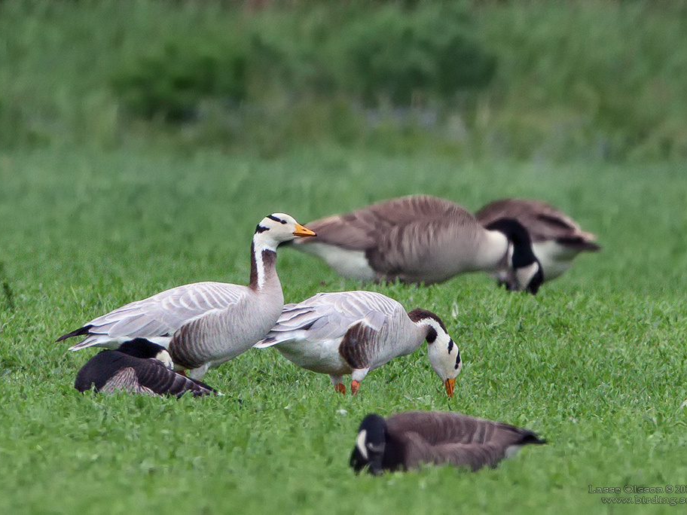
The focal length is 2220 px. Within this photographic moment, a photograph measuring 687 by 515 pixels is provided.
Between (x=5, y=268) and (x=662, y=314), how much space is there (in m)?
8.82

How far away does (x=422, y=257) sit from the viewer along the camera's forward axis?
2677cm

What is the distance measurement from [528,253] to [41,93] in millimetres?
24263

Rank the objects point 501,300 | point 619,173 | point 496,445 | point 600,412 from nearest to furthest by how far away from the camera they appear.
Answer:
1. point 496,445
2. point 600,412
3. point 501,300
4. point 619,173

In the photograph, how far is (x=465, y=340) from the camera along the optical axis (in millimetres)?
21634

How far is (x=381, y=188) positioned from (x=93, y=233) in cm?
770

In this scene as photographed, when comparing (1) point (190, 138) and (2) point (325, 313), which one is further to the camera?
(1) point (190, 138)

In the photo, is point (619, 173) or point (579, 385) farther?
point (619, 173)

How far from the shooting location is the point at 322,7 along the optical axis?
58841 millimetres

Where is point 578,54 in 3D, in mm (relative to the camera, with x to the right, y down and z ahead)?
(5788, -4992, 54572)

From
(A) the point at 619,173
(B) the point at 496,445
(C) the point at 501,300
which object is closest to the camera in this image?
(B) the point at 496,445

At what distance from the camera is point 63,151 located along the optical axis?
45.6 meters

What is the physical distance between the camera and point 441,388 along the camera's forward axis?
1957cm

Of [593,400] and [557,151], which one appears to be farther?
[557,151]

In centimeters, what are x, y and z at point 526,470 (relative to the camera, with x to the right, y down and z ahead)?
(111, 130, 1354)

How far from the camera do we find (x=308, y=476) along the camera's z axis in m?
13.1

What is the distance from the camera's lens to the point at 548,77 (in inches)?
2092

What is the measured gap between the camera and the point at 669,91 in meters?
52.9

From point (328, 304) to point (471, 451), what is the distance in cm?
501

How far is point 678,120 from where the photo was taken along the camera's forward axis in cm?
5130

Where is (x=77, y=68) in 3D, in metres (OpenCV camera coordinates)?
(-6.31, -4.48, 52.65)

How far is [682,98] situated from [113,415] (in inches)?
1532

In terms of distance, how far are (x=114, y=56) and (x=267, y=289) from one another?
3596 cm
